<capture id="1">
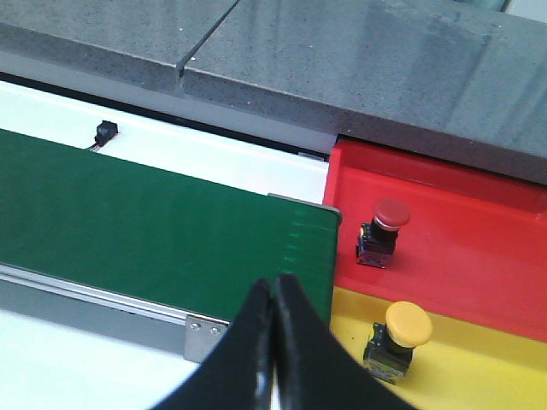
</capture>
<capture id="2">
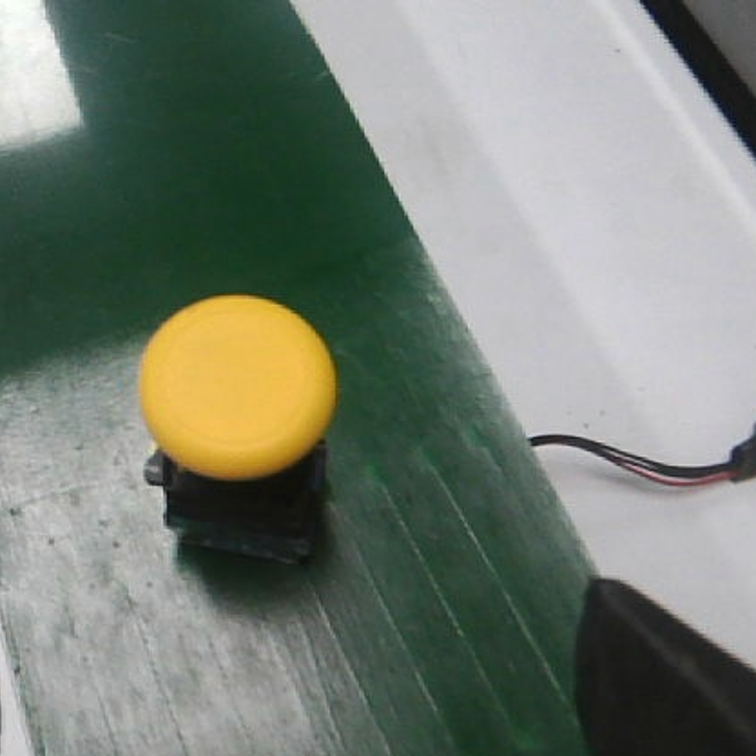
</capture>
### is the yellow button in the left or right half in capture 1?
right

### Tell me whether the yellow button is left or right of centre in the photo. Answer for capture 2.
left

